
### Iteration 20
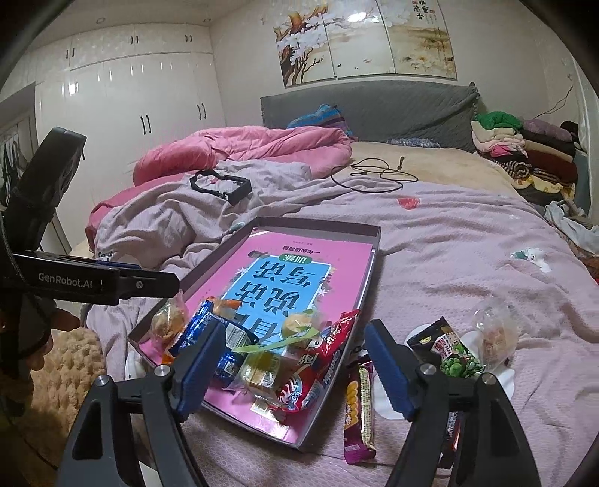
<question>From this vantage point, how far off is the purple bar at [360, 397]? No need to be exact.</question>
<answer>approx. 15 centimeters</answer>
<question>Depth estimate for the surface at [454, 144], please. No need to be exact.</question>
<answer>approx. 140 centimeters</answer>
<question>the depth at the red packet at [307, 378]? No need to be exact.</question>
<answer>approx. 16 centimeters</answer>

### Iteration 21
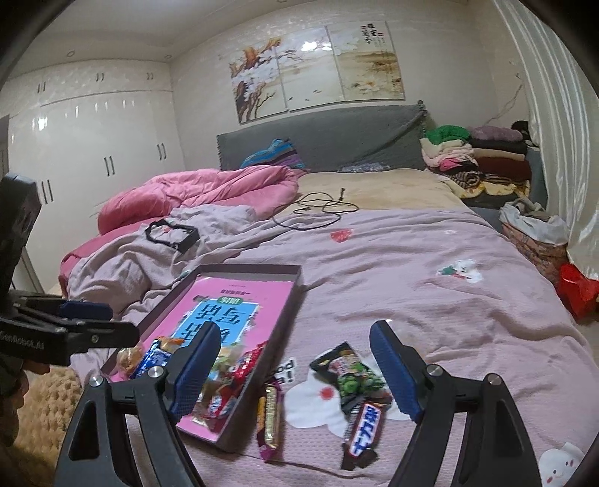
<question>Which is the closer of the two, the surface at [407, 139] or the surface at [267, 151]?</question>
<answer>the surface at [407, 139]</answer>
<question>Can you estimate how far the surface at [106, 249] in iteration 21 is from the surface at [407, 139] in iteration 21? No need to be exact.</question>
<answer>approx. 215 centimeters</answer>
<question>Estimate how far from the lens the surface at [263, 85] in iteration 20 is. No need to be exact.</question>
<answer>approx. 207 centimeters</answer>
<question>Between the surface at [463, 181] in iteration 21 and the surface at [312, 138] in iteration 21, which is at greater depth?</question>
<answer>the surface at [312, 138] in iteration 21</answer>
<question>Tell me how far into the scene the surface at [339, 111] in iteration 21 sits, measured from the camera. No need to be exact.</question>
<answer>approx. 180 centimeters</answer>
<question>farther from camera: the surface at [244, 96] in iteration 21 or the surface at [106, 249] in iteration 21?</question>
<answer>the surface at [244, 96] in iteration 21</answer>
